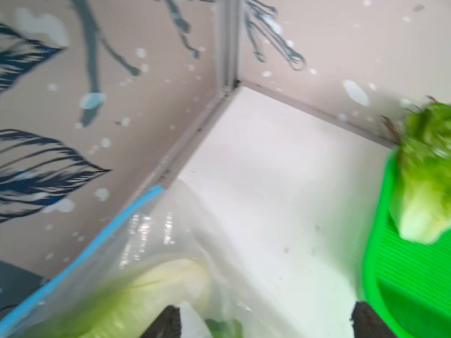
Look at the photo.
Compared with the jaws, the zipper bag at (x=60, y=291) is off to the left.
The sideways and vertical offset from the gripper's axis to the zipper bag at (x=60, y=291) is 20 cm to the left and 12 cm down.
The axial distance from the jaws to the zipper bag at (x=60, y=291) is 11 cm.
